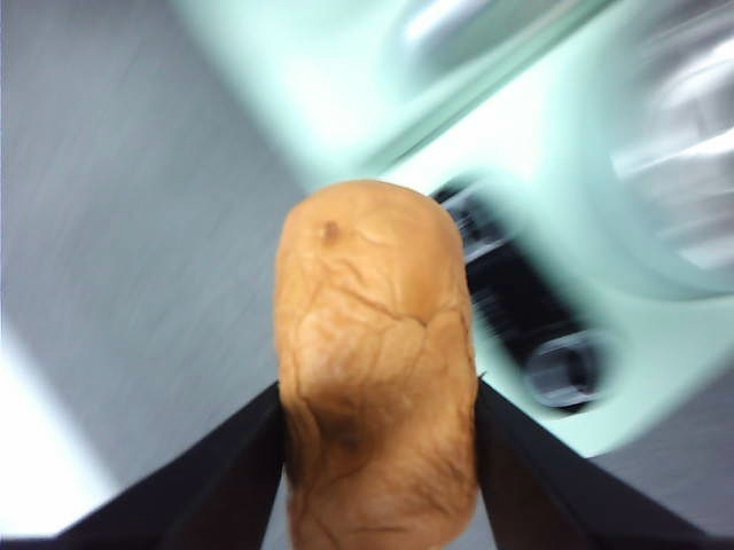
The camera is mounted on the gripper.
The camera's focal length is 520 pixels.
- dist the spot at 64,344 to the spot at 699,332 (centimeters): 35.8
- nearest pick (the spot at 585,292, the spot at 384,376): spot at 384,376
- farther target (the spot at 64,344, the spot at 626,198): spot at 64,344
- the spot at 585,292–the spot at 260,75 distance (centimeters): 19.0
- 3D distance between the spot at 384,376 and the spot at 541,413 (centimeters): 18.0
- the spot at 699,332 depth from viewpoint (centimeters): 26.2
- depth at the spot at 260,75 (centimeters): 24.2
